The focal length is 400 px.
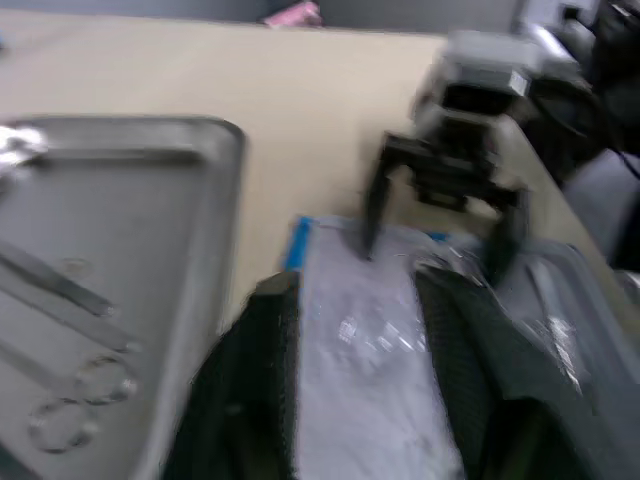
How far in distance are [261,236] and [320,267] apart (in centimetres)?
4.7

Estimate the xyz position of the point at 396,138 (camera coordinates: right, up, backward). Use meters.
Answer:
(0.051, 0.066, -0.260)

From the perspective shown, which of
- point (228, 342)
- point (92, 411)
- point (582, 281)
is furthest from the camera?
point (582, 281)

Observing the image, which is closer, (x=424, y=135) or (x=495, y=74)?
(x=495, y=74)

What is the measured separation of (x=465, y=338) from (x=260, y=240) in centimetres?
19.6

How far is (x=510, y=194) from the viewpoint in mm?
235

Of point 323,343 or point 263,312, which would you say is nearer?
point 263,312

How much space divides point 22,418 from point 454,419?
0.620ft

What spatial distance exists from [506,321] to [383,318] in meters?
0.140

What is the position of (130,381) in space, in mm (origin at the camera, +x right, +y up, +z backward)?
(-87, -67, -180)

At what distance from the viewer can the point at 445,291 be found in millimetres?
81

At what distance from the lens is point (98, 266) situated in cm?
23.6

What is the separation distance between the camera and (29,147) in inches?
12.60

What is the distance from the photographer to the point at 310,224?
0.261 m

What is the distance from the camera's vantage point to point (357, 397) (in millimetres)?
175

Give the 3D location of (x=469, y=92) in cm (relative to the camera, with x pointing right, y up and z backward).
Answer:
(8.3, 8.0, -21.5)

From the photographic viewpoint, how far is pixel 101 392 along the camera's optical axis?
178 mm

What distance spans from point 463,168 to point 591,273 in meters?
0.099

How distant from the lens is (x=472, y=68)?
0.675 ft

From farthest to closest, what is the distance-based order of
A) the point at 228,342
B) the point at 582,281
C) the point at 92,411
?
the point at 582,281
the point at 92,411
the point at 228,342

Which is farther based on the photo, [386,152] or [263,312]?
[386,152]

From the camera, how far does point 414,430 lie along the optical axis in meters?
0.164

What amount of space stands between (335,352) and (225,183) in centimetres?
16.3
